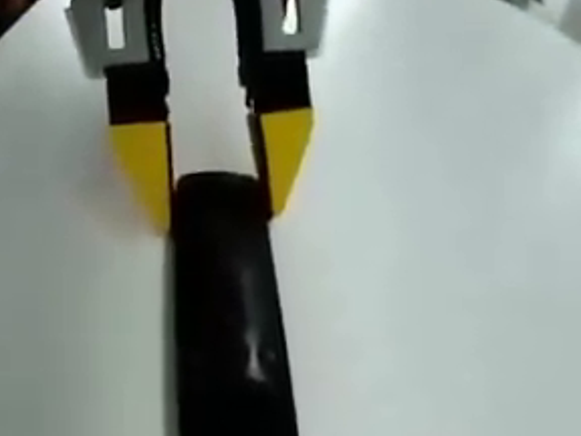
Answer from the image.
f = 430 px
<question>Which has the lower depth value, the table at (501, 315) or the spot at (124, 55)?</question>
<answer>The spot at (124, 55)</answer>
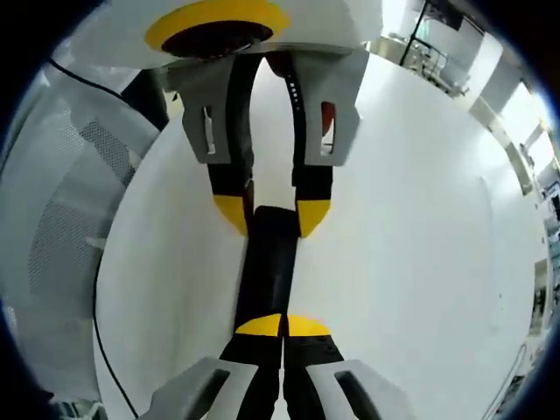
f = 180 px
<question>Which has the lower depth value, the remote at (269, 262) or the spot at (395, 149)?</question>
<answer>The remote at (269, 262)</answer>
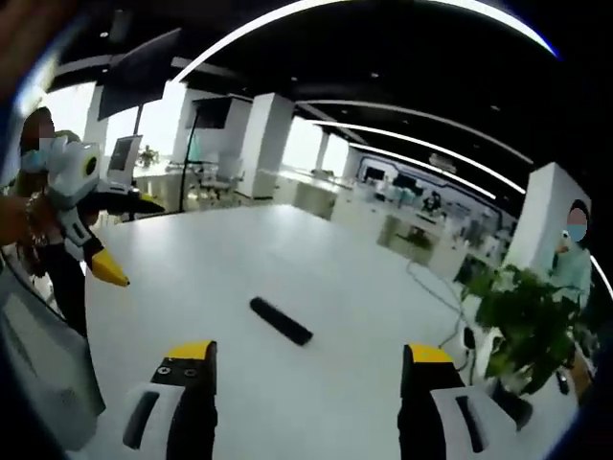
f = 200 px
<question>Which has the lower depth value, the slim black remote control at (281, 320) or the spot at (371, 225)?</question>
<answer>The slim black remote control at (281, 320)</answer>
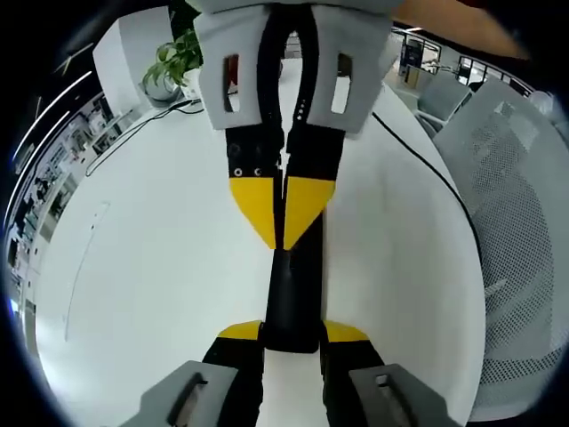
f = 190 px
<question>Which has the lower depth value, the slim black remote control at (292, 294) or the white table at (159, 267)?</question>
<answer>The slim black remote control</answer>
